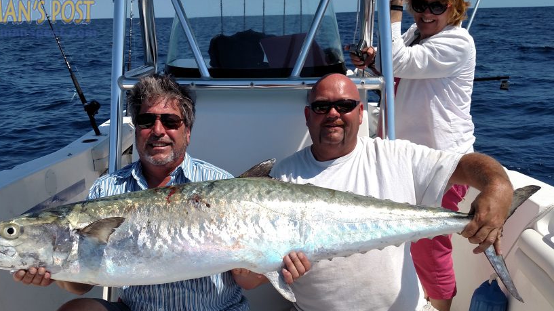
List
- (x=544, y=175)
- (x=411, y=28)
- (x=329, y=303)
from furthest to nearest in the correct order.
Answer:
(x=544, y=175), (x=411, y=28), (x=329, y=303)

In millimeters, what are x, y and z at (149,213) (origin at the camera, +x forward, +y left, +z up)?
(2016, 509, -233)

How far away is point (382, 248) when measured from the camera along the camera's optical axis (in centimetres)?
217

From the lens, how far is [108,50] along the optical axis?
24929 mm

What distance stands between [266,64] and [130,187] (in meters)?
1.22

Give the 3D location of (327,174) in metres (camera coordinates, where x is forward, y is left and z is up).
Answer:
(2.55, -0.25, -0.09)

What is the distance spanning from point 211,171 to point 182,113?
1.05 feet

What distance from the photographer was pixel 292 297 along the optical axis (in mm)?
2092

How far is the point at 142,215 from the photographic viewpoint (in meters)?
2.01

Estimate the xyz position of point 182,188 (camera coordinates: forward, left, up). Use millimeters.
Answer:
(2116, 396, -136)

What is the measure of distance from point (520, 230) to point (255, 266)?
67.0 inches

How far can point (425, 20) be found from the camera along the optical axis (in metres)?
3.21

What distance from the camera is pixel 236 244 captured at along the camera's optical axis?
1988 mm

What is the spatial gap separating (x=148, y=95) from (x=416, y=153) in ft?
4.37

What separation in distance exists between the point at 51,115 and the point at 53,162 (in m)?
8.51

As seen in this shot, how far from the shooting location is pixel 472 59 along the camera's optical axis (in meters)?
3.20

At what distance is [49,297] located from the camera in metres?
3.05

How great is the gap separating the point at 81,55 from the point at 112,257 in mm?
21526

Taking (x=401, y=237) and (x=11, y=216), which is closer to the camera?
(x=401, y=237)

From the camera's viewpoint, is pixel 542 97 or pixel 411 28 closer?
pixel 411 28

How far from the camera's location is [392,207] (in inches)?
87.1

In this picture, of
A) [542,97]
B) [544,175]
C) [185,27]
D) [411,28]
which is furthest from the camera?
[542,97]
